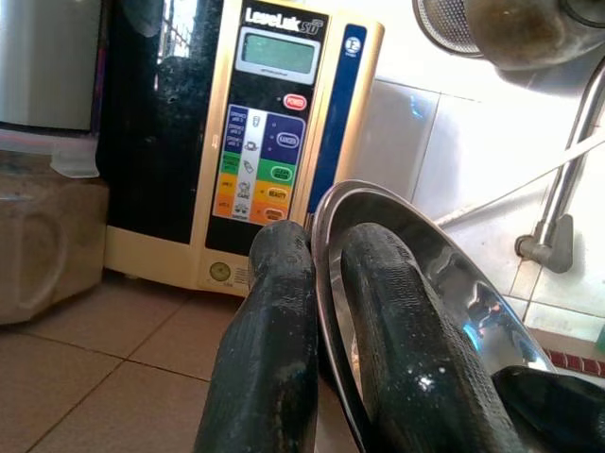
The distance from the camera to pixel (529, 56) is 40 centimeters.
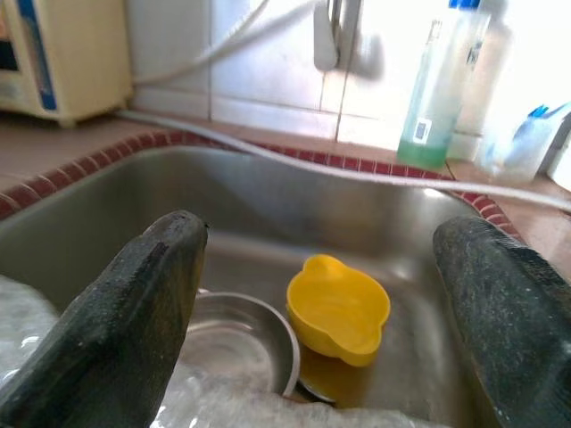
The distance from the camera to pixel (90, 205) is 37 centimeters.
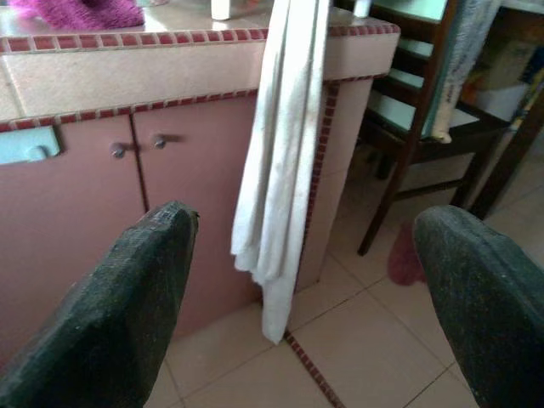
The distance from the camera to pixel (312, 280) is 102 centimeters.
